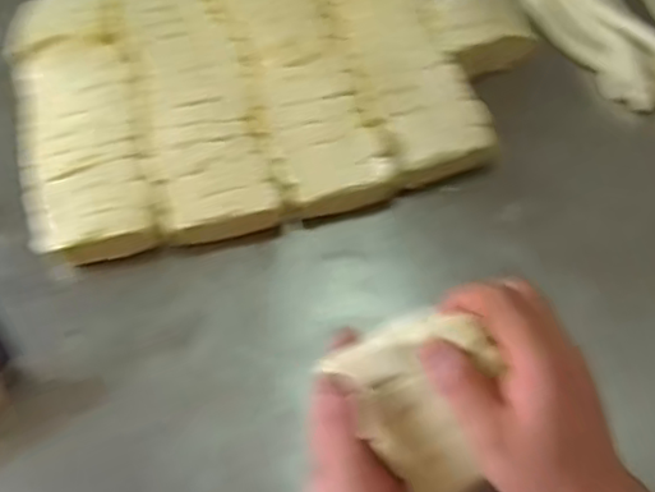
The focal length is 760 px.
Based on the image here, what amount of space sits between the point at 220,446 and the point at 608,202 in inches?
16.03

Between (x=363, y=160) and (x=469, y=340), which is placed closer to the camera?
(x=469, y=340)

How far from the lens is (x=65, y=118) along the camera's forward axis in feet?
2.478

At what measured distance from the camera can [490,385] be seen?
415mm

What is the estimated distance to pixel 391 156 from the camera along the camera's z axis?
0.695 meters

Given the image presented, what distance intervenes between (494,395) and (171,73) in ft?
1.640

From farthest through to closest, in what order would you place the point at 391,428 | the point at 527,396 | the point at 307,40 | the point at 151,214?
the point at 307,40 > the point at 151,214 > the point at 391,428 > the point at 527,396

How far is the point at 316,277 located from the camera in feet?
2.195

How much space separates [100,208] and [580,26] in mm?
512

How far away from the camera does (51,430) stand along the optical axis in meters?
0.615

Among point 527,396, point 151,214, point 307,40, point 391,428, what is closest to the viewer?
point 527,396

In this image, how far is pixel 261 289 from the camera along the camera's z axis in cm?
67.1

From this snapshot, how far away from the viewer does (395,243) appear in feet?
2.220

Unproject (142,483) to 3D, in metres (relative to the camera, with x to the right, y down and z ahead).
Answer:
(-0.140, 0.181, 0.581)

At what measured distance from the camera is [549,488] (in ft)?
1.283

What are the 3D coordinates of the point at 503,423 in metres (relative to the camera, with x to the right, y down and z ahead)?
(0.094, 0.095, 0.400)

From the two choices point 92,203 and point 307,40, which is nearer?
point 92,203

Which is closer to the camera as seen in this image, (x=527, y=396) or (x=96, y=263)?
(x=527, y=396)

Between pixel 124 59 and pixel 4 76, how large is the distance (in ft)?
0.467

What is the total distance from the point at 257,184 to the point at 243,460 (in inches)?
9.54

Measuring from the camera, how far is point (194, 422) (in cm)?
60.6

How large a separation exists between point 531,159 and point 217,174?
11.94 inches

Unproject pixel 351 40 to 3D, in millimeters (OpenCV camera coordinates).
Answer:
(25, -209, 778)
